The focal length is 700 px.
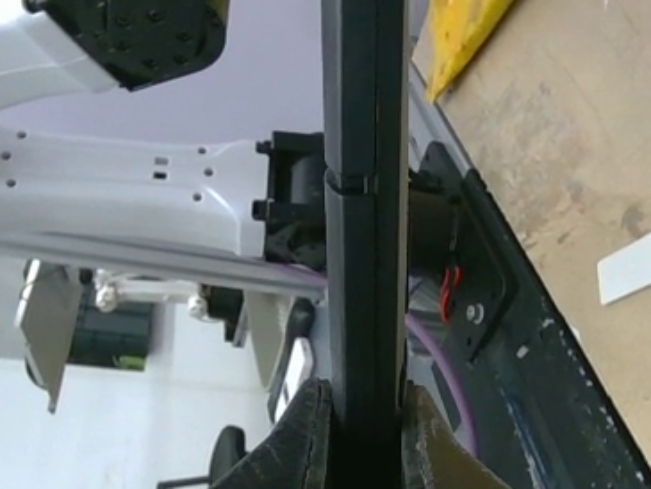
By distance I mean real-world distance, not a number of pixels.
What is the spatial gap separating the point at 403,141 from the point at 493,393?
1.163 feet

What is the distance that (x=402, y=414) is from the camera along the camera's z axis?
0.391ft

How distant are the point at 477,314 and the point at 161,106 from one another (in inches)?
17.05

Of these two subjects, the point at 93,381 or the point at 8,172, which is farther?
the point at 93,381

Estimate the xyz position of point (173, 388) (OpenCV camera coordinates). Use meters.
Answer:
(-0.599, 0.573, 2.795)

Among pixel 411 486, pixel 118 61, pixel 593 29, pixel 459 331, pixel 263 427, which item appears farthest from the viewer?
pixel 263 427

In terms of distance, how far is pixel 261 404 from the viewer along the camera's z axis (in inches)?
109.94

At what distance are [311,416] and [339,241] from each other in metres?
0.032

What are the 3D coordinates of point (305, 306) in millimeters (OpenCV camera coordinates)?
(-24, 79, 886)

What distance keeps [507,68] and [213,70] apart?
33.6 centimetres

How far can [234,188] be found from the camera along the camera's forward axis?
0.447 metres

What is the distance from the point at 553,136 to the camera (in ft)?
1.383

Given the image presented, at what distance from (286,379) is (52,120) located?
1.323ft

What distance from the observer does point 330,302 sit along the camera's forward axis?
4.37 inches

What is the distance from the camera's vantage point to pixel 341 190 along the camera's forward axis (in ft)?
0.339

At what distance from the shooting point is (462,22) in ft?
1.797

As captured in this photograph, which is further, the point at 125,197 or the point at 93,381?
the point at 93,381

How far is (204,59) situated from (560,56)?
233mm

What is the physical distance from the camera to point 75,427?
8.531 feet

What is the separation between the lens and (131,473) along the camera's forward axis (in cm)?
251.4

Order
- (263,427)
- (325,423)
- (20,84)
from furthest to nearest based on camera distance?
(263,427) > (20,84) > (325,423)

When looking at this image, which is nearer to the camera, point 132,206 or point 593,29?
point 593,29

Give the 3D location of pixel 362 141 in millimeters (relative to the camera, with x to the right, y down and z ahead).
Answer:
(5, -14, 101)
